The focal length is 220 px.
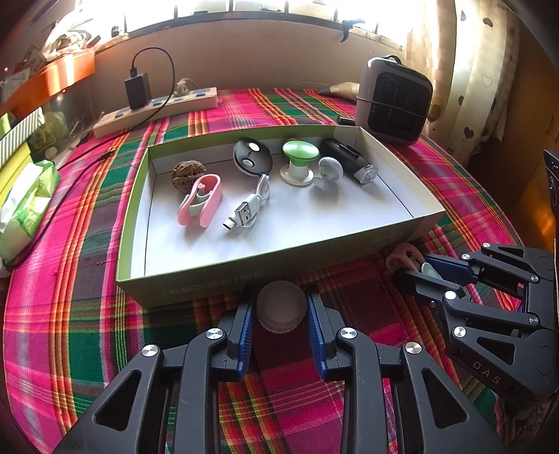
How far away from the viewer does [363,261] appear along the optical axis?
0.150 meters

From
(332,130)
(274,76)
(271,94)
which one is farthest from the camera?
(274,76)

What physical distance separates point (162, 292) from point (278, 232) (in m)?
0.092

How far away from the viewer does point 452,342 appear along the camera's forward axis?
0.070m

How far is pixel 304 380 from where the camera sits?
0.317 ft

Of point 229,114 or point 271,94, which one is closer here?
point 229,114

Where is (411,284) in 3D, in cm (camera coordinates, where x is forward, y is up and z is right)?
(12.4, -3.8, 9.0)

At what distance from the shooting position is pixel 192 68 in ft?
1.325

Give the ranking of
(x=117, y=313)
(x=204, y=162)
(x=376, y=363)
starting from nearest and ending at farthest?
(x=376, y=363)
(x=117, y=313)
(x=204, y=162)

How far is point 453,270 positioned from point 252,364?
146 mm

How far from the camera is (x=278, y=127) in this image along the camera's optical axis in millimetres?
204

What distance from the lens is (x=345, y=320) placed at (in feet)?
0.399

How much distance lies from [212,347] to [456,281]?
159 mm

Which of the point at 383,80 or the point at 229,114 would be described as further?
the point at 229,114

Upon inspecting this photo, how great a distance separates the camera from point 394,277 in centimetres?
13.7

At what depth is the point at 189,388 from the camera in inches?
1.86

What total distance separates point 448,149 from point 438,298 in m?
0.938

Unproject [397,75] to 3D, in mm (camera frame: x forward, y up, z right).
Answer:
(212, 212, 161)

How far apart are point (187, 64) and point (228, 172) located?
44.1 cm

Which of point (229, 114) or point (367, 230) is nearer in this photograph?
point (367, 230)

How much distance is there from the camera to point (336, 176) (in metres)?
0.194

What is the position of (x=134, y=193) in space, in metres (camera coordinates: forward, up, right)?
(0.132, 0.026, -0.106)
